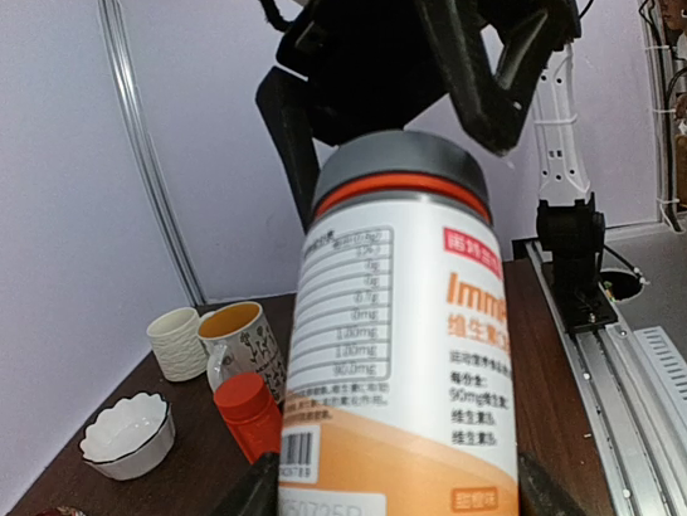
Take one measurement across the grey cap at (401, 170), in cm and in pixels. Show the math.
Physical size ≈ 4.3 cm
Opposite edges: (321, 171), (480, 170)
Size in pixels = √((480 − 321)² + (171 − 170)²) = 159 px
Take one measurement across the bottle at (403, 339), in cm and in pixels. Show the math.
Physical size ≈ 4.6 cm
Opposite edges: (292, 339), (507, 339)
Size in pixels = 507 − 292 = 215 px
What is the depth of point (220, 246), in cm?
87.7
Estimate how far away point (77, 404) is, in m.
0.54
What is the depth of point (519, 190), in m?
0.75
